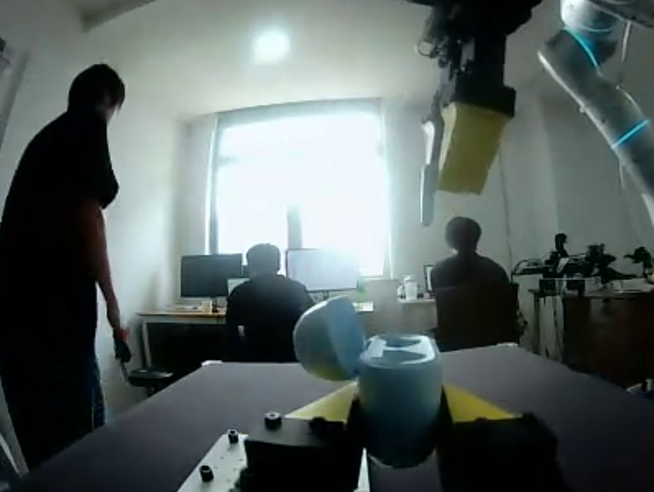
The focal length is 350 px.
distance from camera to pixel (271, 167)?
2.90 metres
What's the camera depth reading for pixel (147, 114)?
2.34 metres
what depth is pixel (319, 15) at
1.87 metres
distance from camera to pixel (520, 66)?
2.28 metres
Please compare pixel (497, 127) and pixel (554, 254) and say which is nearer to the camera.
pixel (497, 127)
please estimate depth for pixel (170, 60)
2.11 metres
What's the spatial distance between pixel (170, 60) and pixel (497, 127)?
2.71 metres
